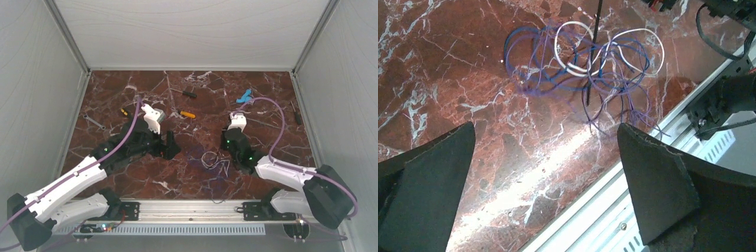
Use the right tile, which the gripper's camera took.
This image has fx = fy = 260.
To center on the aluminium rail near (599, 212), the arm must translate right.
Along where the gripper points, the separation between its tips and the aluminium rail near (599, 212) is 0.020 meters.
